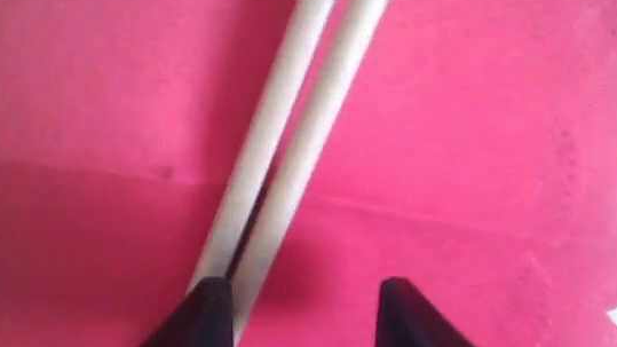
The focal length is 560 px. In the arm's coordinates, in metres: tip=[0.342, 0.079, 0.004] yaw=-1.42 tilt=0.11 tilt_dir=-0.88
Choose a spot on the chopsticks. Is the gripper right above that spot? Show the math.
Chopsticks: at (290, 81)
Where the gripper would land: (302, 286)
Gap right in the image ≈ -0.004 m
Gap up in the image ≈ 0.048 m
Image right, in the arm's axes = (cos(yaw), sin(yaw)) = (cos(-1.42), sin(-1.42)) = (0.150, -0.989)
Image up, in the arm's axes = (-sin(yaw), cos(yaw)) = (0.989, 0.150)
Move = gap right × image right + gap up × image up = -0.004 × (0.150, -0.989) + 0.048 × (0.989, 0.150) = (0.047, 0.011) m
Target = tip + move = (0.342, 0.079) + (0.047, 0.011) = (0.389, 0.090) m
Length of the move = √(0.047² + 0.011²) = 0.048 m
Lined up (within 0.02 m)? 0.048 ≥ 0.02, so no
